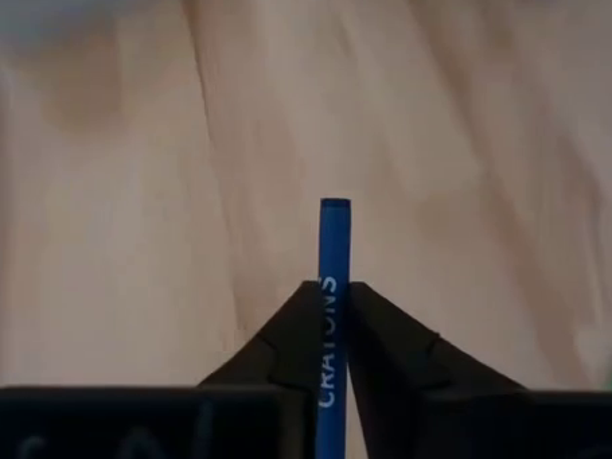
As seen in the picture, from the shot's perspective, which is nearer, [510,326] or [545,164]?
[510,326]

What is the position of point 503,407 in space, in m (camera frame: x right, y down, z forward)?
(0.019, 0.017, 0.041)

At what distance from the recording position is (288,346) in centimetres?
7.1

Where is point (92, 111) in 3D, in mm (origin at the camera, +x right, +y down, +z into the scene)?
(-125, -69, 253)

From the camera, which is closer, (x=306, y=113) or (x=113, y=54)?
(x=306, y=113)

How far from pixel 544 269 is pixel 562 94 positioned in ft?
0.345

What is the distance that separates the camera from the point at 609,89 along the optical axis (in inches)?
9.45

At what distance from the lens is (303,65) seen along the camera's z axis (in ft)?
0.845

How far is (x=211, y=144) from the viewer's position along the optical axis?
0.239 meters

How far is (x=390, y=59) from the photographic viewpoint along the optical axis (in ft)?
0.838

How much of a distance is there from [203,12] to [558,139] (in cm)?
22.5

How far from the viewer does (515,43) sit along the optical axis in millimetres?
256

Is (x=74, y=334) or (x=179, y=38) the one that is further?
(x=179, y=38)

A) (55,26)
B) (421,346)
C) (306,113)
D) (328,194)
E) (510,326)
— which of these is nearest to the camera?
(421,346)

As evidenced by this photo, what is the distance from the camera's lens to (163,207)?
0.225m

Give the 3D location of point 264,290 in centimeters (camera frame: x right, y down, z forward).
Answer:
(-2.0, 2.9, 20.6)

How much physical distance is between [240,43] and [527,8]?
0.177m

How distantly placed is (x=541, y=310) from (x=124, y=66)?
0.265m

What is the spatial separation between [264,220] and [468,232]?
0.100 m

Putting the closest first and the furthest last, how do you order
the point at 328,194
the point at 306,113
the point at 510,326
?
the point at 510,326, the point at 328,194, the point at 306,113

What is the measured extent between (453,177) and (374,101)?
0.062 metres

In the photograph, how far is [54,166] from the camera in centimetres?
23.9

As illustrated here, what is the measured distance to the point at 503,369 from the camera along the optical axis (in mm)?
187
